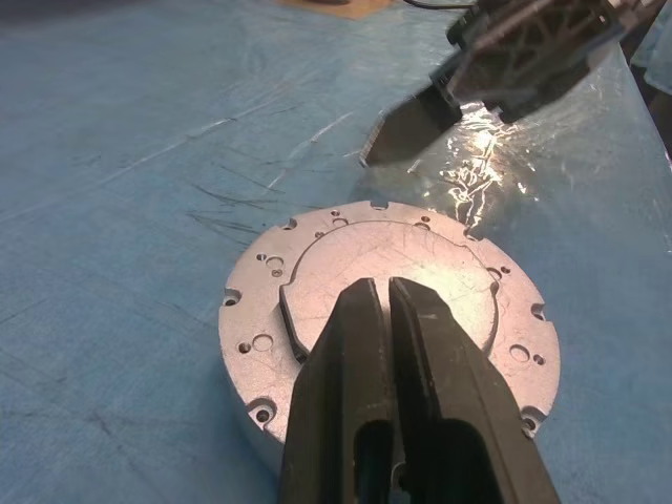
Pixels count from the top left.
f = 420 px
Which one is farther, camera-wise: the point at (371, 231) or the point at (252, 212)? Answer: the point at (252, 212)
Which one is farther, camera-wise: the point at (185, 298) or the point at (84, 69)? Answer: the point at (84, 69)
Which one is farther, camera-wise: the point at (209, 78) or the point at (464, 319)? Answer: the point at (209, 78)
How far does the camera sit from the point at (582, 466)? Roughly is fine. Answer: 132 millimeters
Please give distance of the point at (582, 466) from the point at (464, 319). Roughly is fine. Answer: 71 millimeters
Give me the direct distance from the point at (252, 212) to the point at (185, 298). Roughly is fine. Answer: 62 millimeters
